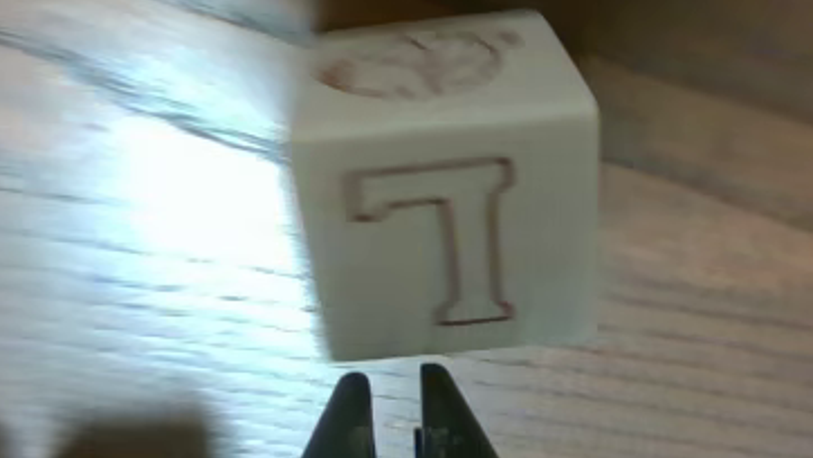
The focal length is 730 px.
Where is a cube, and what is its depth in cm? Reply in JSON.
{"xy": [443, 153], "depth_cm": 7.2}
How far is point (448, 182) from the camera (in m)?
0.073
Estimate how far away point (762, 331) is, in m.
0.119
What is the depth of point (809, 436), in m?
0.131
